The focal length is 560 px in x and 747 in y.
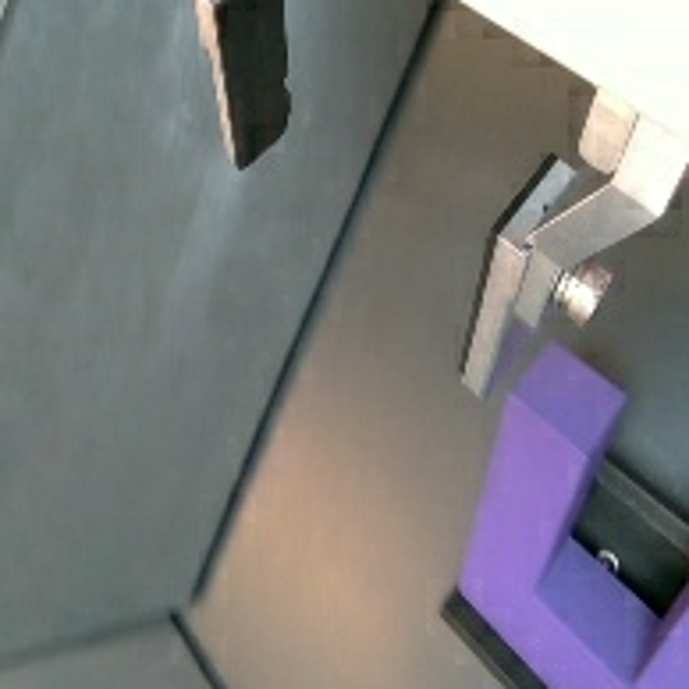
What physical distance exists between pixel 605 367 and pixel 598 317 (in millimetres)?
18

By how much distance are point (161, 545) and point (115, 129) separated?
200mm

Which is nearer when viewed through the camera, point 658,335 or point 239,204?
point 658,335

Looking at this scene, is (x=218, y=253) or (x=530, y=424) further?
(x=218, y=253)

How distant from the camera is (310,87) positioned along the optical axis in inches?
12.64

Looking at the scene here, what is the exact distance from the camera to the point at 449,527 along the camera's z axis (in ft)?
0.969

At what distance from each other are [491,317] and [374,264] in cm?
21.7

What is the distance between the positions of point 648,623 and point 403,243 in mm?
186

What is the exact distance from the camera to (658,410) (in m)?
0.251

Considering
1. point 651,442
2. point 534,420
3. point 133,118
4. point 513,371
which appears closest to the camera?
point 534,420

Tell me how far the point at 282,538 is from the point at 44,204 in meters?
0.207

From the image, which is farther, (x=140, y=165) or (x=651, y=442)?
(x=140, y=165)

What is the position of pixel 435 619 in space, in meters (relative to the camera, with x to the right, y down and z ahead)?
(0.048, 0.110, 0.295)

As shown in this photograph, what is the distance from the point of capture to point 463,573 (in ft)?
0.824

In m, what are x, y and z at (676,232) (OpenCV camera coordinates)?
(0.150, -0.038, 0.253)

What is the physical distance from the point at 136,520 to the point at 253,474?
8.0 centimetres

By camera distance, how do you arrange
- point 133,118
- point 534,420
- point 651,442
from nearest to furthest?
point 534,420 → point 651,442 → point 133,118

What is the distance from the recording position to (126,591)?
1.206 ft

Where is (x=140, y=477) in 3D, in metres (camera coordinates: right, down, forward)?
(-0.132, 0.065, 0.354)

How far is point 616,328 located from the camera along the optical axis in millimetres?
263

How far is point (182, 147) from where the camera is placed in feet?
1.047

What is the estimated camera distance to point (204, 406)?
35.0 centimetres

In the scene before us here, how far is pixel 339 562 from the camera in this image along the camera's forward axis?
0.328 m
